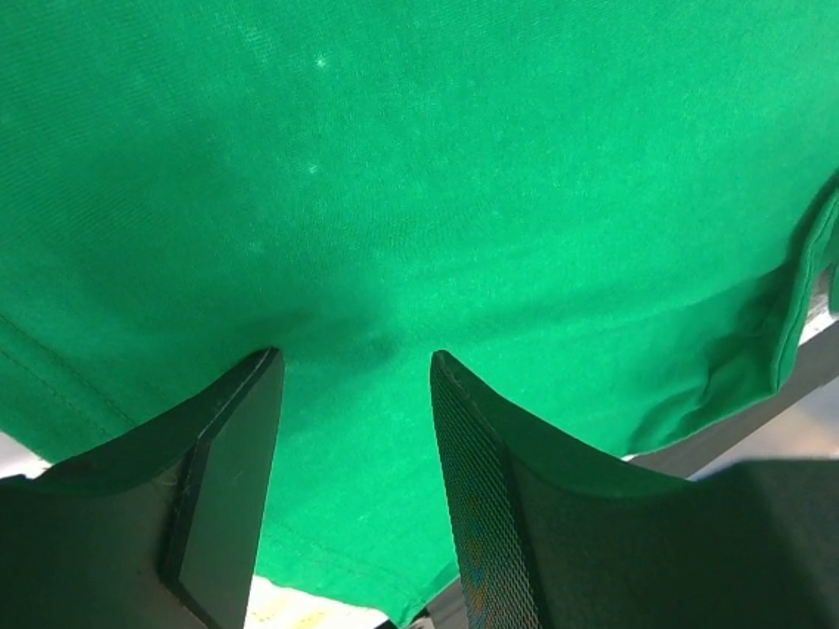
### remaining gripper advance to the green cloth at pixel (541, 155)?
Roughly 0.044 m.

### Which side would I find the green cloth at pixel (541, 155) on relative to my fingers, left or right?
I'm going with right.

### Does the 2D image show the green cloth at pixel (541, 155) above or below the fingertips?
In the 2D image, the green cloth at pixel (541, 155) is above the fingertips.

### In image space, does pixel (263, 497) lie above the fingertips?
No.

